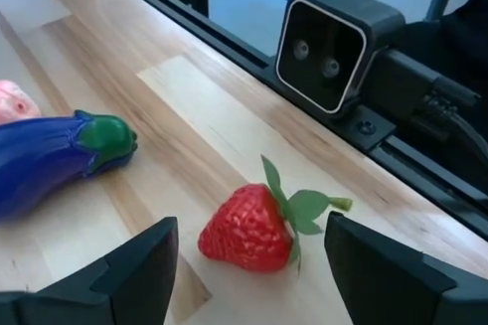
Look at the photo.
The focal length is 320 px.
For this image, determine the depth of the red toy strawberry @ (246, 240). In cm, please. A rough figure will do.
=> Roughly 11 cm.
